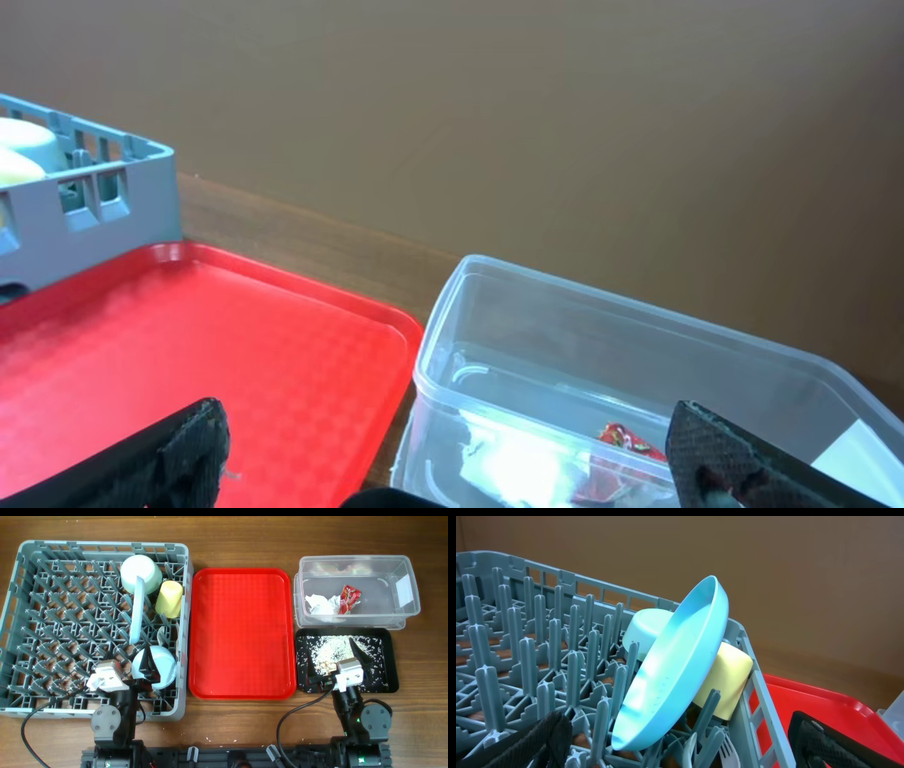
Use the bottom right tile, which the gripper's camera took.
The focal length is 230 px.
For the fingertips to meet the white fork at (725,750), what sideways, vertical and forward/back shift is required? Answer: I'd say 0.056 m to the right, 0.167 m down and 0.118 m forward.
